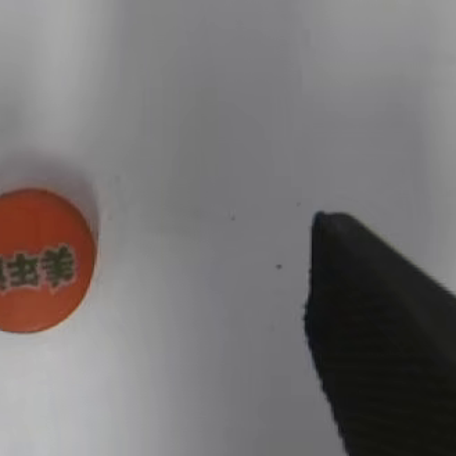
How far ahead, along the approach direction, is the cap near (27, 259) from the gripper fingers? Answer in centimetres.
1.4 centimetres
